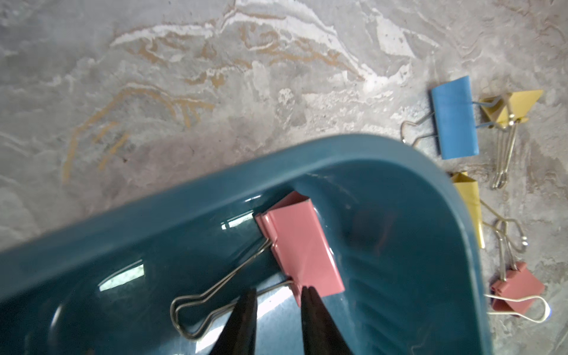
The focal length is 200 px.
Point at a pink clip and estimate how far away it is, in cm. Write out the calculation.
Position in the image: (288, 223)
Opposite edges: (278, 201), (326, 296)
Size in the image = √((326 - 278)² + (296 - 201)²) = 106 px
True size ≈ 4.9 cm
Distance from the camera = focal length · true size / size in the image = 200 · 4.9 / 106 = 9.2 cm
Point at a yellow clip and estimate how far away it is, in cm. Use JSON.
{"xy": [466, 184], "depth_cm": 14.3}
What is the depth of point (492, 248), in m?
0.191
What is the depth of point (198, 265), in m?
0.091
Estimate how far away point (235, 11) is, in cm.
9.2
